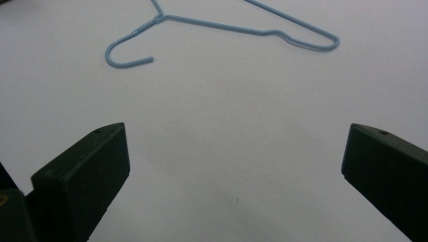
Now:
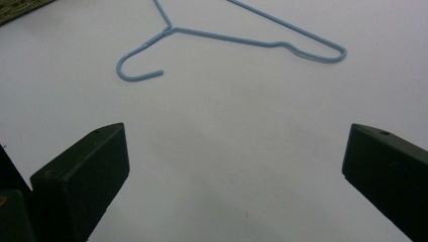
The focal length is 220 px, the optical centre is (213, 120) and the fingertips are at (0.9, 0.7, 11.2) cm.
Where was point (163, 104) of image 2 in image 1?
[153, 91]
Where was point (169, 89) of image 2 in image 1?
[159, 76]
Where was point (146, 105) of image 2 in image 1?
[136, 92]
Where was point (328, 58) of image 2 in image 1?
[321, 47]
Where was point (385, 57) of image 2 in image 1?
[378, 47]
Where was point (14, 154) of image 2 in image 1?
out of view
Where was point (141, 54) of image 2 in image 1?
[131, 41]
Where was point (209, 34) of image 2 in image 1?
[201, 22]
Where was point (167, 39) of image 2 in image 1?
[158, 27]
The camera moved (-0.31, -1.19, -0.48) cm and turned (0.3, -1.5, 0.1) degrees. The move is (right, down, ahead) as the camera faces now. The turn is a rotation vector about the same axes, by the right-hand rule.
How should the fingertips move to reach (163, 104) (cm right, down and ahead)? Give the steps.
Same point in image 1: (153, 91)
Lens distortion: small
Without the rotation = (153, 91) rotated by (-0.3, 1.5, -0.1) degrees = (159, 92)
Parallax in y = 92 − 104 = -12 px
Pixels from centre = 92 − 120 = -28 px
Depth = (focal length × move down − pixels from centre × move ahead) / parallax = (220 × (-1.19) − (-28) × (-0.48)) / (-12) = (-261.8 − 13.44) / (-12) = -275.24 / (-12) = 22.9 cm
Right of the camera = (x − centre x) × depth / focal length = (163 − 213) × 22.9 / 220 = -5.2 cm
Down from the camera = (y − centre y) × depth / focal length = (104 − 120) × 22.9 / 220 = -1.7 cm
From the fingertips = (right, down, depth) − fingertips = (-5.2, -1.7, 22.9) − (0.9, 0.7, 11.2) = (-6.1, -2.4, 11.7) cm
If I closed now, would that point be between the fingertips? no
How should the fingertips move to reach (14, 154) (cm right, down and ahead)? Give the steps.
Same point in image 1: out of view, so can't triangulate
Estimated depth ≈ 20.8 cm
Right of the camera ≈ -19.0 cm
Down from the camera ≈ 3.3 cm
From the fingertips = (right, down, depth) − fingertips = (-19.0, 3.3, 20.8) − (0.9, 0.7, 11.2) = (-19.9, 2.6, 9.6) cm
If I closed now, would that point be between the fingertips? no
